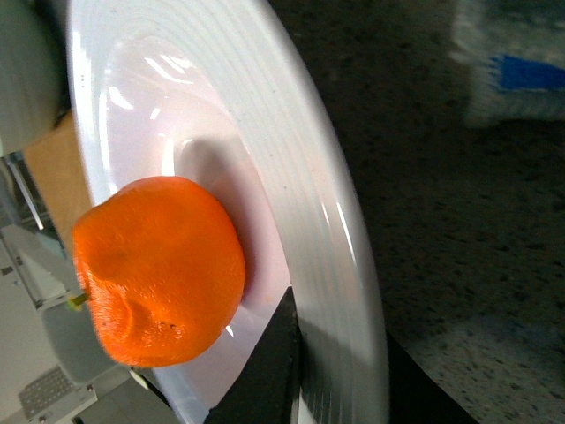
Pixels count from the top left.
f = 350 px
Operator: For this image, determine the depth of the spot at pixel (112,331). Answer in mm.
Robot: approx. 119 millimetres
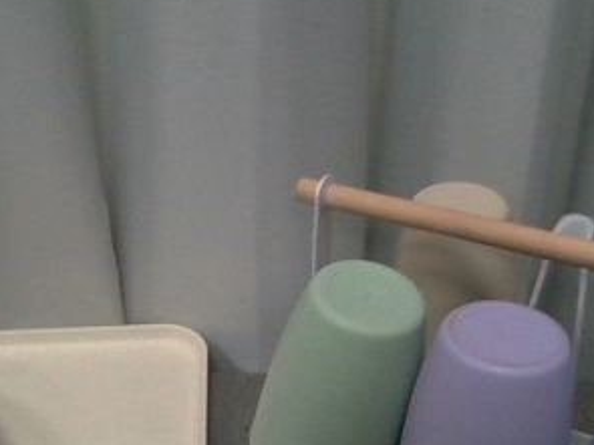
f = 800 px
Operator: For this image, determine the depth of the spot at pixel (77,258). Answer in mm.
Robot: approx. 556 millimetres
